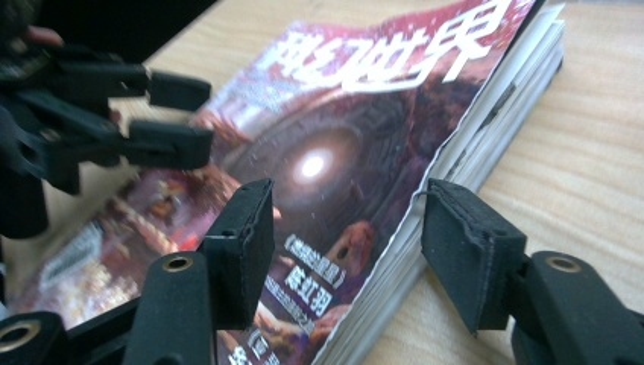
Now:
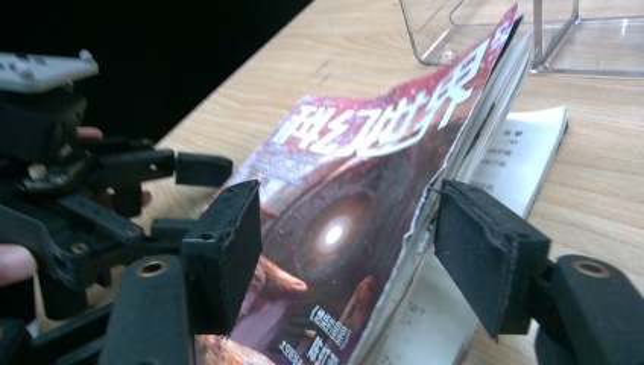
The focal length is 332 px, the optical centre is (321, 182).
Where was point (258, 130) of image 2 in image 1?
[242, 57]
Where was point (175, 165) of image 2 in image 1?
[148, 84]
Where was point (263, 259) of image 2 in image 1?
[232, 180]
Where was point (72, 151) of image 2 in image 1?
[26, 49]
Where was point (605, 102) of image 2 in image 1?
[616, 30]
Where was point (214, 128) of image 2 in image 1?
[196, 57]
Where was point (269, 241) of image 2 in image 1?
[242, 164]
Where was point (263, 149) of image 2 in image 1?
[244, 75]
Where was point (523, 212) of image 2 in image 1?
[510, 141]
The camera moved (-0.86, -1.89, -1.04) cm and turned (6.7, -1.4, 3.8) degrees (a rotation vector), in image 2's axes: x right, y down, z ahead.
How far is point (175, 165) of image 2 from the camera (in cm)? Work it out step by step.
Match in image 1: (148, 84)
Lens distortion: small
Without the rotation = (148, 84) rotated by (-6.7, 1.4, -3.8) degrees = (158, 137)
Shift in y = 137 - 165 = -28 px
Pixels from centre = 137 - 182 = -45 px
Depth = (focal length * move down - pixels from centre * move ahead) / shift = (332 * (-1.89) - (-45) * (-1.04)) / (-28) = (-627.48 - 46.8) / (-28) = -674.28 / (-28) = 24.1 cm
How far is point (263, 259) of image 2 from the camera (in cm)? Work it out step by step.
Match in image 1: (232, 180)
Lens distortion: small
Without the rotation = (232, 180) rotated by (-6.7, 1.4, -3.8) degrees = (241, 225)
Shift in y = 225 - 259 = -34 px
Pixels from centre = 225 - 182 = 43 px
Depth = (focal length * move down - pixels from centre * move ahead) / shift = (332 * (-1.89) - 43 * (-1.04)) / (-34) = (-627.48 - (-44.72)) / (-34) = -582.76 / (-34) = 17.1 cm
